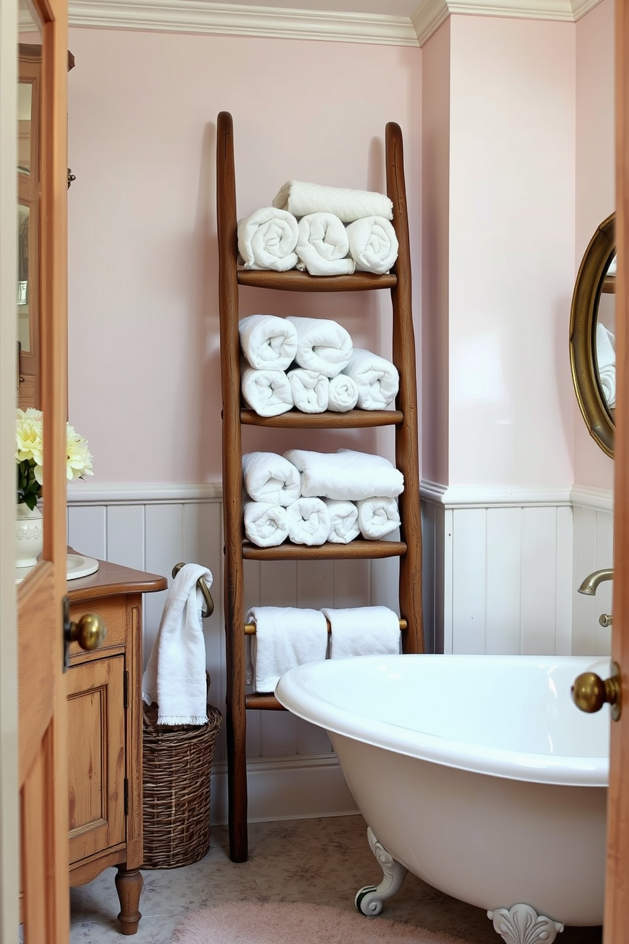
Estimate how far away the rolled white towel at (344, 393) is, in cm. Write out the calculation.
Edge pixels: (342, 373), (342, 412)
Physical size ~ 10.8 cm
Size in the image = 412 - 373 = 39 px
Focal length ~ 910 px
Distance from the camera = focal length * physical size / size in the image = 910 * 10.8 / 39 = 252.0 cm
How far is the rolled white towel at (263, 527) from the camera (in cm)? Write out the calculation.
Edge pixels: (265, 502), (265, 548)
Physical size ~ 12.3 cm
Size in the image = 548 - 502 = 46 px
Distance from the camera = focal length * physical size / size in the image = 910 * 12.3 / 46 = 243.3 cm
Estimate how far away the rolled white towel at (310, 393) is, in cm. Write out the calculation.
Edge pixels: (307, 369), (307, 413)
Physical size ~ 12.0 cm
Size in the image = 413 - 369 = 44 px
Distance from the camera = focal length * physical size / size in the image = 910 * 12.0 / 44 = 248.2 cm
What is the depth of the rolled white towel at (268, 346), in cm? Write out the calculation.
Edge pixels: (239, 342), (297, 342)
Physical size ~ 15.5 cm
Size in the image = 297 - 239 = 58 px
Distance from the camera = focal length * physical size / size in the image = 910 * 15.5 / 58 = 243.2 cm
